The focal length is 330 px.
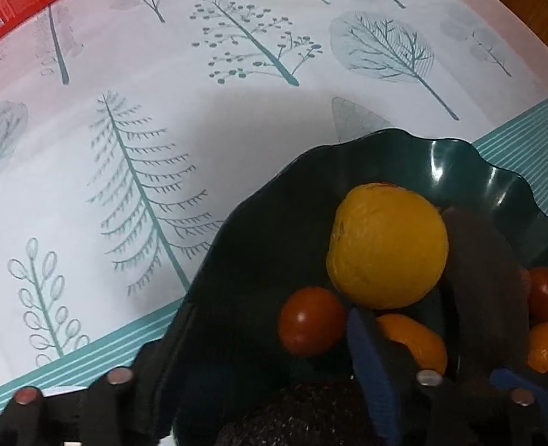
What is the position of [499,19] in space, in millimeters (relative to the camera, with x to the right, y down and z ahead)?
(271, -245, 276)

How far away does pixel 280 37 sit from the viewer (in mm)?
220

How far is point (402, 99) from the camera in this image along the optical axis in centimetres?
20.7

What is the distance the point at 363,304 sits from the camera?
12.8 centimetres

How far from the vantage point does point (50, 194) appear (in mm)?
167

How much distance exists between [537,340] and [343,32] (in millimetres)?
248

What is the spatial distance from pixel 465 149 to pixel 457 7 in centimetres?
24.2

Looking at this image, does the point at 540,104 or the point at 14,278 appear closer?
the point at 14,278

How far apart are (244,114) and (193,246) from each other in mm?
86

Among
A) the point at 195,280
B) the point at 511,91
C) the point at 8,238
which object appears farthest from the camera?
the point at 511,91

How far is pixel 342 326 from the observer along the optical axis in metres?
0.13

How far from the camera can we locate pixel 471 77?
22.5 cm

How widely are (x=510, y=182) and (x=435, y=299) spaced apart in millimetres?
88

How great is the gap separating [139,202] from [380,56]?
0.650 feet

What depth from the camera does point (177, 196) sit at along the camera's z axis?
0.17 m

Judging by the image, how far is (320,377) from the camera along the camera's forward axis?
140 mm

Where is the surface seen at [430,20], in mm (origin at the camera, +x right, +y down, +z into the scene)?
(150, -193, 249)

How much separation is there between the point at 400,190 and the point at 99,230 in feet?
0.49

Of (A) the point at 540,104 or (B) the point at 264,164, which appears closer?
(B) the point at 264,164

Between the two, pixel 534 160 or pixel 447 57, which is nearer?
pixel 534 160

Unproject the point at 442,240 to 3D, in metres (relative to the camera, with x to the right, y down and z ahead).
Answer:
(0.068, 0.007, 0.121)

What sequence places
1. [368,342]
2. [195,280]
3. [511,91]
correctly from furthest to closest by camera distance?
[511,91]
[195,280]
[368,342]

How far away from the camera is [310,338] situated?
0.410 ft
